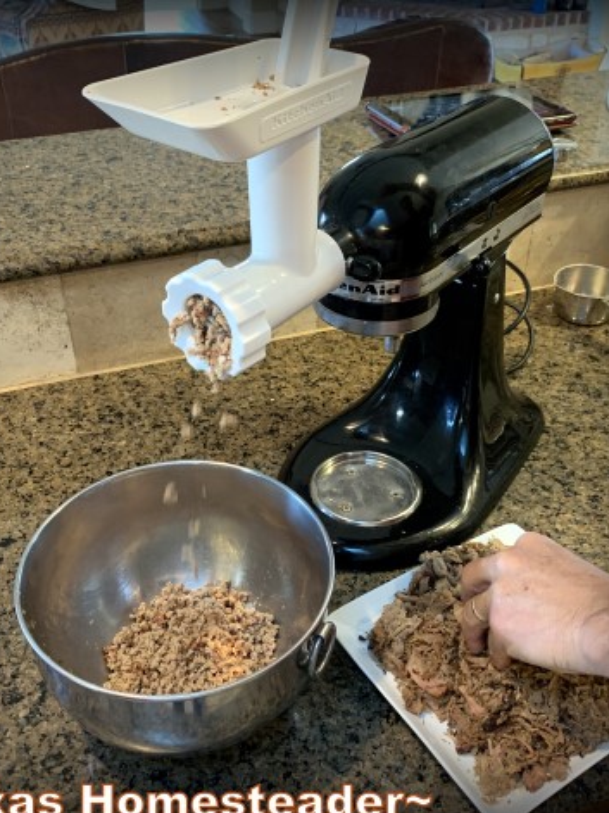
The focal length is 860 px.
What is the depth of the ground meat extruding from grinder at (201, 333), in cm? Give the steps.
Endpoints: (171, 320), (227, 375)
Real size ≈ 5.4 cm
Apparent size = √((227 − 171)² + (375 − 320)²) = 78 px
Depth = focal length × real size / apparent size = 860 × 5.4 / 78 = 59.5 cm
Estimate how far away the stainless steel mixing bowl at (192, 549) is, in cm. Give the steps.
Endpoints: (13, 597), (332, 597)
Real size ≈ 29.1 cm
Apparent size = 332 − 13 = 319 px
Depth = focal length × real size / apparent size = 860 × 29.1 / 319 = 78.5 cm
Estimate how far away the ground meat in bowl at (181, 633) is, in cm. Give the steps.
Endpoints: (104, 649), (277, 649)
Real size ≈ 15.3 cm
Apparent size = 277 − 104 = 173 px
Depth = focal length × real size / apparent size = 860 × 15.3 / 173 = 76.1 cm
